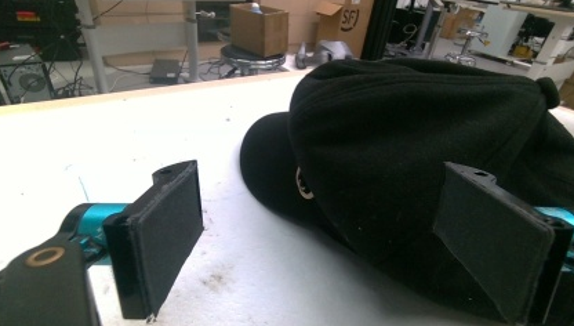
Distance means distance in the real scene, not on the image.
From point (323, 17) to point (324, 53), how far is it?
2.348 ft

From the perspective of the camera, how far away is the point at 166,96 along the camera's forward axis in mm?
359

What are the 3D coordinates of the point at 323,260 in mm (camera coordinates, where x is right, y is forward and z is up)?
(22, 182, -59)

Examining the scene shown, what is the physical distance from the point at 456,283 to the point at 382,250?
0.035m

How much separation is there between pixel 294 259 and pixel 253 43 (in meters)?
1.283

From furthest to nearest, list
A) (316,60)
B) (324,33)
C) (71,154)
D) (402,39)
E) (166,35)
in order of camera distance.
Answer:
(402,39) → (324,33) → (316,60) → (166,35) → (71,154)

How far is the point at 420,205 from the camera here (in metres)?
0.139

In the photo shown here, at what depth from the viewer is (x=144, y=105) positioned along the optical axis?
0.330m

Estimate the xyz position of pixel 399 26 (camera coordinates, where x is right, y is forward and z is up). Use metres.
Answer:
(1.307, 3.444, 1.580)

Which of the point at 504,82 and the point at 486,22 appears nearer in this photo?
the point at 504,82

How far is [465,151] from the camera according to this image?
0.146 metres

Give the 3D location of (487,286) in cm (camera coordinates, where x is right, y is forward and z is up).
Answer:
(5.1, 7.5, -3.1)

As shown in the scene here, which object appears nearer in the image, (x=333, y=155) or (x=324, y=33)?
(x=333, y=155)

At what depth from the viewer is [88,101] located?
32.2 cm

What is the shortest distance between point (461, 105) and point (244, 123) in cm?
21.6

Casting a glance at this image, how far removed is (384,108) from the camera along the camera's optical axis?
15.9 centimetres

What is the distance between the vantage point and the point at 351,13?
9.164ft

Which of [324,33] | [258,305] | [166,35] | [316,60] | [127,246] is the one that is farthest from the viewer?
[324,33]

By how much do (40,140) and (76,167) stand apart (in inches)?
2.31

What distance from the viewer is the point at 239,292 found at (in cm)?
15.8

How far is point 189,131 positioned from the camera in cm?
29.2

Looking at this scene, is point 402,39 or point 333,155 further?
point 402,39

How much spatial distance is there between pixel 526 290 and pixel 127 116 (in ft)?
1.086
